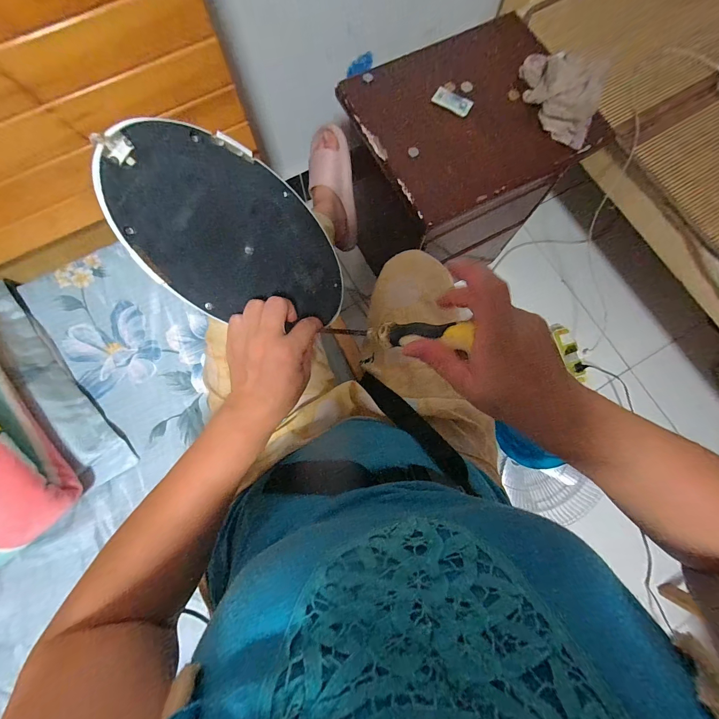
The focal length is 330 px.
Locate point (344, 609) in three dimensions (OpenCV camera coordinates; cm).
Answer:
(-0.8, 13.2, 17.4)

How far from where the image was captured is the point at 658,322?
2.939ft

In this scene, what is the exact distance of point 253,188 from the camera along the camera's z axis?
0.964ft

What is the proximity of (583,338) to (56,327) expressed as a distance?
4.239ft

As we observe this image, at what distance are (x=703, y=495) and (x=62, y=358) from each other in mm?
848

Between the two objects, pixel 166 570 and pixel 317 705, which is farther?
pixel 166 570

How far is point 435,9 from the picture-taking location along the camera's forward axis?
825 mm

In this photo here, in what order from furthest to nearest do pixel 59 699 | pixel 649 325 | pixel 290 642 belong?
pixel 649 325
pixel 59 699
pixel 290 642

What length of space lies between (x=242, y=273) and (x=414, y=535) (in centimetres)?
26.5

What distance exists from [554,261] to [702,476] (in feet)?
2.996

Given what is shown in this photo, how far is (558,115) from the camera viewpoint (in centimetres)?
54.6

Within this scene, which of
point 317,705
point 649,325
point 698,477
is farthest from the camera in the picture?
point 649,325

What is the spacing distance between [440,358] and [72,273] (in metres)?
0.715

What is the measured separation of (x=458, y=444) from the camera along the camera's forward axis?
412 millimetres

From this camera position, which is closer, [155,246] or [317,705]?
[317,705]

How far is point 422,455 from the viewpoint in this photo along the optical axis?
1.105 feet

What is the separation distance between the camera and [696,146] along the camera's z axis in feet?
2.525

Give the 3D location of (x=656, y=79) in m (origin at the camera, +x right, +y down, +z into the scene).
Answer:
(0.612, -0.577, 0.678)

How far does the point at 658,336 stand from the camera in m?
0.917

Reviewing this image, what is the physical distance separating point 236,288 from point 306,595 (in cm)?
25.5

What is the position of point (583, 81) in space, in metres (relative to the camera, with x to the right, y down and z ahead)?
(0.358, -0.443, 0.523)

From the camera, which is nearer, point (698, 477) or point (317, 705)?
point (317, 705)

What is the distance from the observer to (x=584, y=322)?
3.224 feet
